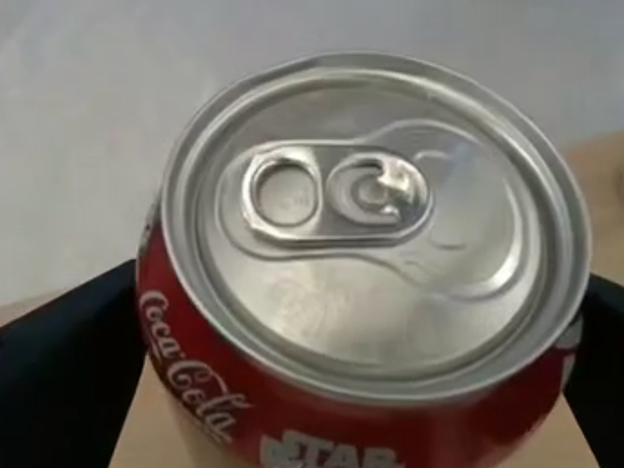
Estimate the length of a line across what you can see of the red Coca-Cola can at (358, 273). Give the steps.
Actual size: about 6.0 cm
Opposite edges: (159, 202), (574, 350)
Size in pixels = sqrt((574 - 159)^2 + (350 - 202)^2) = 441 px
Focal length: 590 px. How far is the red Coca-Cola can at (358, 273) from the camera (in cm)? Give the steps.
Depth = focal length * actual size / size in pixels = 590 * 6.0 / 441 = 8.0 cm
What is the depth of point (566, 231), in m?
0.081
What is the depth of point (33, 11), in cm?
37.4
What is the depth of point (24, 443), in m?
0.066
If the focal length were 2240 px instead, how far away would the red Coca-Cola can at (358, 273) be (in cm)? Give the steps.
Depth = focal length * actual size / size in pixels = 2240 * 6.0 / 441 = 30.5 cm
